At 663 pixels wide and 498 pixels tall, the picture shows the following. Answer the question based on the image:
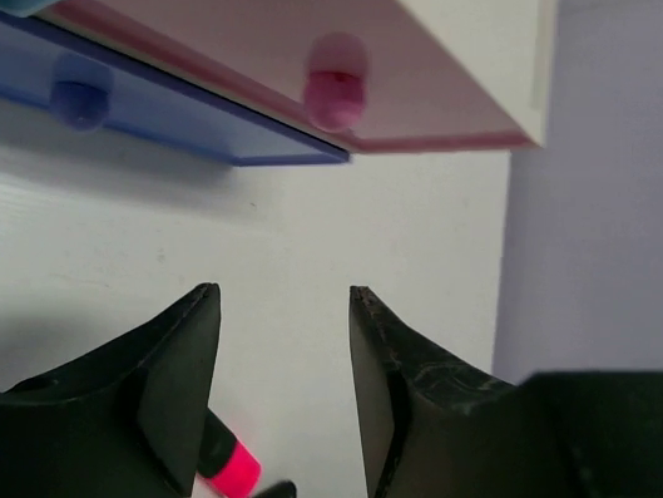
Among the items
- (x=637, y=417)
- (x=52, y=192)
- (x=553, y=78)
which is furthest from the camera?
(x=553, y=78)

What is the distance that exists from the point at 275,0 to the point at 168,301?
18.1 cm

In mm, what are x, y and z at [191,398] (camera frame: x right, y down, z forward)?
(-33, 35, 114)

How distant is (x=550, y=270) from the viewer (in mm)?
724

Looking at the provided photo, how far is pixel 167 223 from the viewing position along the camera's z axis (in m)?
0.244

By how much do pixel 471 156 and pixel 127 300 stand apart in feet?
1.563

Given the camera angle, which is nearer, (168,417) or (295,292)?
(168,417)

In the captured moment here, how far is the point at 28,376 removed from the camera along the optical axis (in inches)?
7.56

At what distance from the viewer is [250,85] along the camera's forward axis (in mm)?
156

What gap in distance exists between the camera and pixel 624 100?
0.698m

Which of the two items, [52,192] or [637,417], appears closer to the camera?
[637,417]

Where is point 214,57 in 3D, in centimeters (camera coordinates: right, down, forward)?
(-3.3, -5.4, 13.5)

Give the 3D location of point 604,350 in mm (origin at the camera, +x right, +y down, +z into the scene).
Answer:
(363, 135, 677)

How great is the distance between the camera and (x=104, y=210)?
0.215m

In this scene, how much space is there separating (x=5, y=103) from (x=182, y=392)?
0.480 ft

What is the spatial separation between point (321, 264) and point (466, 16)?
9.60 inches

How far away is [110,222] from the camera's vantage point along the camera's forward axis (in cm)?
21.8

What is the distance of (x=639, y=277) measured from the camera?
66.5cm

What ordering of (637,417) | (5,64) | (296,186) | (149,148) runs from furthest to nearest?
1. (296,186)
2. (149,148)
3. (5,64)
4. (637,417)

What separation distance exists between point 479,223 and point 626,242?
0.211 metres

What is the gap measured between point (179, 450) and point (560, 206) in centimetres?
72.8

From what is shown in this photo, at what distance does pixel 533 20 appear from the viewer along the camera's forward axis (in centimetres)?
17.7

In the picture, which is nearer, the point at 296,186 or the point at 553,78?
the point at 296,186
